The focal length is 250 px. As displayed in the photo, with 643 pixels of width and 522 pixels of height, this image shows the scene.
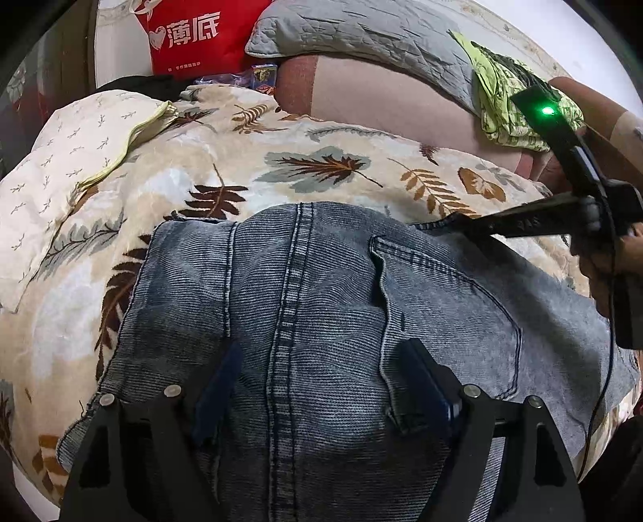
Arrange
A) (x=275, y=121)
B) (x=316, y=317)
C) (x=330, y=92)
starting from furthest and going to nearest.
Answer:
(x=330, y=92), (x=275, y=121), (x=316, y=317)

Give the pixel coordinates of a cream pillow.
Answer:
(68,160)

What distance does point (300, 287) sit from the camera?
117 millimetres

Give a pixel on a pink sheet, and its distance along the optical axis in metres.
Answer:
[381,104], 0.461 metres

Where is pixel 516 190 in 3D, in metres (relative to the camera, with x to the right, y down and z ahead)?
(0.452, -0.196, 0.411)

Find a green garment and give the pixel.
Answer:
(506, 104)

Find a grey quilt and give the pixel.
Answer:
(361, 32)

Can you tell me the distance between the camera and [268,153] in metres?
0.29

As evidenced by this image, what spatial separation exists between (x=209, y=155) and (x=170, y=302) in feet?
0.64

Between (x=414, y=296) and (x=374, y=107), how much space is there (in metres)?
0.53

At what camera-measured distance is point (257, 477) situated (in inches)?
2.76

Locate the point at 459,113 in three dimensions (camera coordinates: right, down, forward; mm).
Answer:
(351, -410, 446)

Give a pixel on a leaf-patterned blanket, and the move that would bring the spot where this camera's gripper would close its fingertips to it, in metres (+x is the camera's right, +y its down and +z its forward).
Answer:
(321, 160), offset (0.002, -0.184, 0.165)

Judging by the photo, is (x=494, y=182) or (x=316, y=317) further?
(x=494, y=182)

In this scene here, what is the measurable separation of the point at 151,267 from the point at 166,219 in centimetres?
6.1

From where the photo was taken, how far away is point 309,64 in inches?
16.34

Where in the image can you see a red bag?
(193, 36)

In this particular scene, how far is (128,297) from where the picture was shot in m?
0.12

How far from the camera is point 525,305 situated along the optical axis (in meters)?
0.15

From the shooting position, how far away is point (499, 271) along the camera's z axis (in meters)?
0.17

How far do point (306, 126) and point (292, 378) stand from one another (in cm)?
41.4

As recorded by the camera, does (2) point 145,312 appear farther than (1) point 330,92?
No

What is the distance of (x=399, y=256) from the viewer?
15.0 centimetres
